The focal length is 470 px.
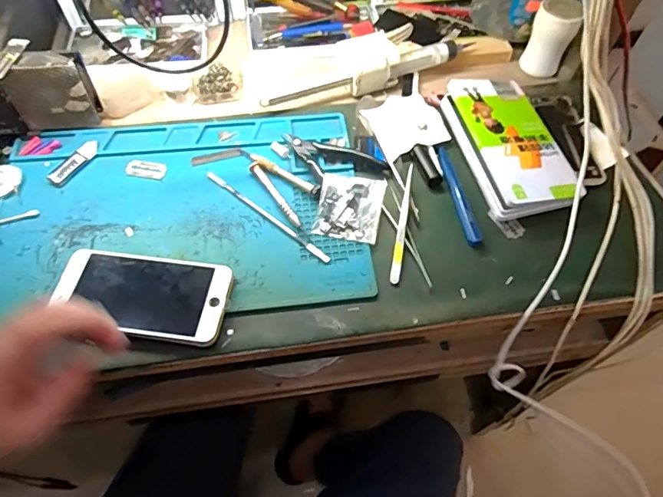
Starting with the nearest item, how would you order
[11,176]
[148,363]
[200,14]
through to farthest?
[148,363]
[11,176]
[200,14]

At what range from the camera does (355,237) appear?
0.477 m

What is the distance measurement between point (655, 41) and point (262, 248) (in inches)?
50.26

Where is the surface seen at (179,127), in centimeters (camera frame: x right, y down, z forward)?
(-17.9, -14.2, 55.2)

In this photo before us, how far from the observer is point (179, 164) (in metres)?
0.526

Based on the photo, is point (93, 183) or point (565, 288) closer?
point (565, 288)

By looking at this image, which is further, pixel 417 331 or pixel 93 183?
pixel 93 183

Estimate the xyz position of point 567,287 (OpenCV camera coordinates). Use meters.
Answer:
(0.225, 0.038, 0.449)

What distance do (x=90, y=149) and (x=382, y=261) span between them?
34.8 centimetres

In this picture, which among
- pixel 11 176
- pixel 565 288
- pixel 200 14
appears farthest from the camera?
pixel 200 14

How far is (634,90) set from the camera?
4.144ft

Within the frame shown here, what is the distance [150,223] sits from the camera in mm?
482

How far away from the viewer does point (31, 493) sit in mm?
810

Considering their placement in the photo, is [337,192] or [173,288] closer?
[173,288]

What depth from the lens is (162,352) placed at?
40.7 cm

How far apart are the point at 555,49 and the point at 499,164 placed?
0.211 meters

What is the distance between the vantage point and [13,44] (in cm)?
48.4

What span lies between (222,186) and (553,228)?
13.88 inches

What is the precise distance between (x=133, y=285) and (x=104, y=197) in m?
0.125

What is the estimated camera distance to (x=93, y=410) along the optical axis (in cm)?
50.9

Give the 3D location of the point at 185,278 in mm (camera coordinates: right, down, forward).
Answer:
(-136, 28, 438)

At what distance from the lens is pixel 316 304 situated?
0.440 meters

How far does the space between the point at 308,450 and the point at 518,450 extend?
51.6 centimetres
